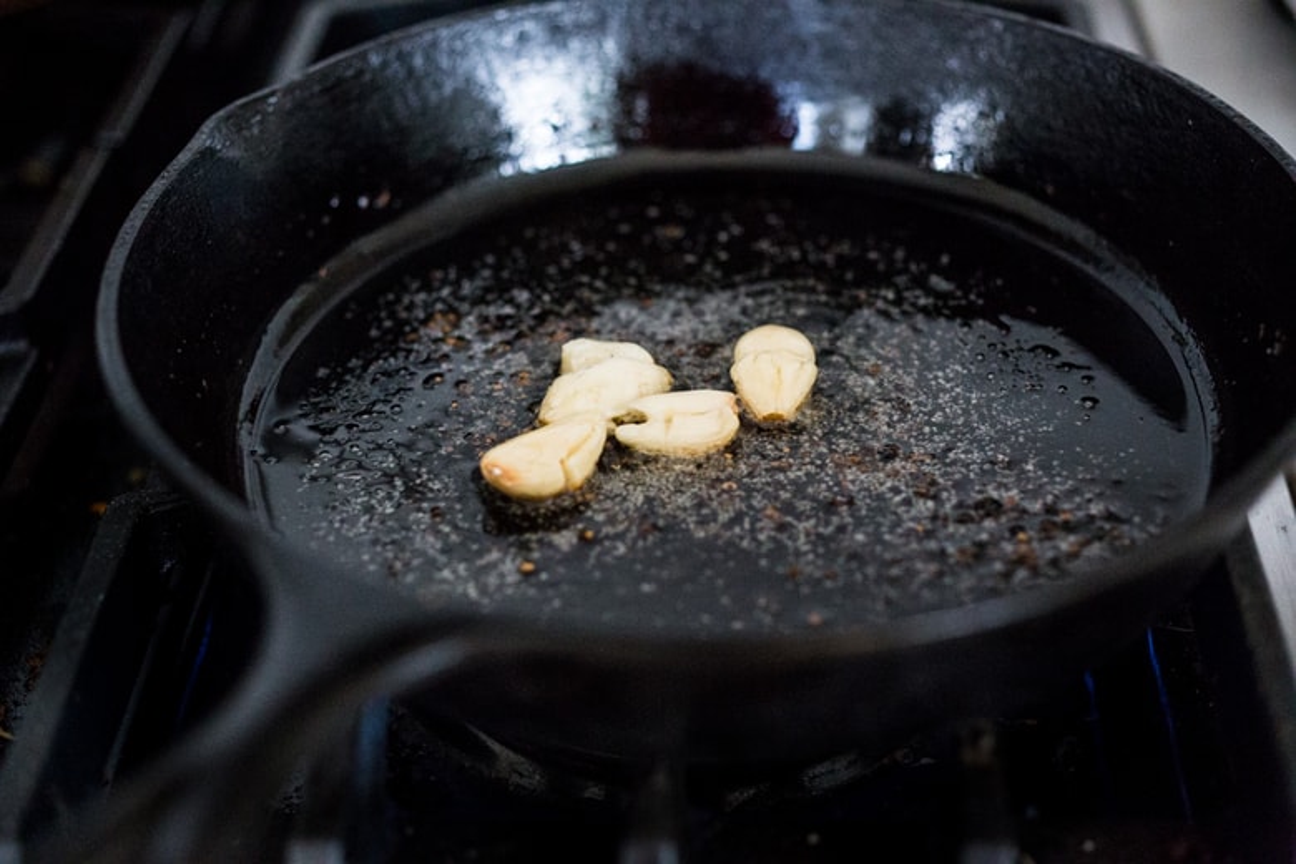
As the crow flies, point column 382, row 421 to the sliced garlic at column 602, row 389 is 0.050 m.
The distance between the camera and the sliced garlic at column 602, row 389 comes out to 0.394 m.
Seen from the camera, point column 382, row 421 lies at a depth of 0.403 m.
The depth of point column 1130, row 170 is 0.448 m.
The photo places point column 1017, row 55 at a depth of 0.464 m.
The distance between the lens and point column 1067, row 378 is 0.409 m.
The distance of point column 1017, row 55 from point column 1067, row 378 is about 0.101 m.
